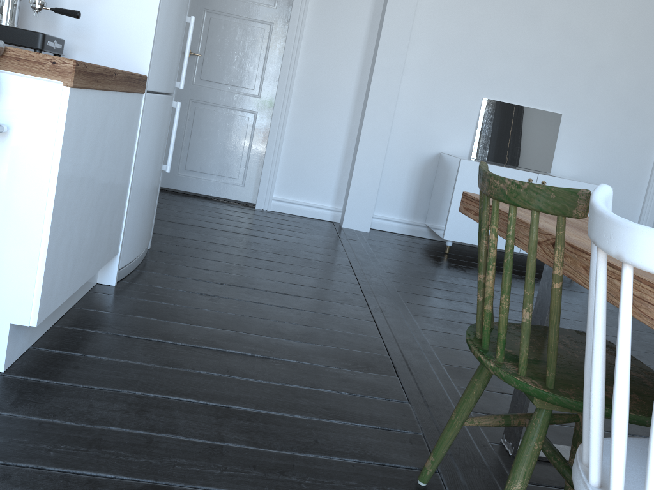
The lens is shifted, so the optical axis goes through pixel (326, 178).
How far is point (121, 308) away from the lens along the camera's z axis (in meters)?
2.12

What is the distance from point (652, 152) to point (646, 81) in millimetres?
606

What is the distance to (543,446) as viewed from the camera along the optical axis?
1.27 meters

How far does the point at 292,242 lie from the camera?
369 centimetres

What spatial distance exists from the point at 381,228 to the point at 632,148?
225cm

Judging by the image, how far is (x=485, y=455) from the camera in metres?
1.61

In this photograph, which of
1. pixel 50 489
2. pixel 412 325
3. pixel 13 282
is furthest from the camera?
pixel 412 325

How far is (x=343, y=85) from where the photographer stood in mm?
4539

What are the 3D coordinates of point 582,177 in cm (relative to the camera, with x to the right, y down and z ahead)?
(217, -1, 479)

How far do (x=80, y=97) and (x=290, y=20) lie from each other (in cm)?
306

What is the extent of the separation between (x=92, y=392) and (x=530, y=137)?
4.02m

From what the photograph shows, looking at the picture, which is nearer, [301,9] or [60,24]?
[60,24]

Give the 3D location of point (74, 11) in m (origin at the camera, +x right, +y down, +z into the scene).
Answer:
(-0.87, -0.57, 1.93)

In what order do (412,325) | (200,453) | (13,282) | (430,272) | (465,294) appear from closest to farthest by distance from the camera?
(200,453), (13,282), (412,325), (465,294), (430,272)

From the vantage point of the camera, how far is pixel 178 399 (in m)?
1.59

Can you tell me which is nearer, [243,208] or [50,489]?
[50,489]

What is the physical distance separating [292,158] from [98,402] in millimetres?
3191

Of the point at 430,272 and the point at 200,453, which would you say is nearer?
the point at 200,453

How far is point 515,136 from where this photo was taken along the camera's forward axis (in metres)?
4.67

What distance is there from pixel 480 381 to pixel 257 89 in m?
3.55

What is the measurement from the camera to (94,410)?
146 cm

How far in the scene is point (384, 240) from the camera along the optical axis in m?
4.33

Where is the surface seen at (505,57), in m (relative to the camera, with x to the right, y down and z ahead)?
(1.46, -0.99, 4.61)
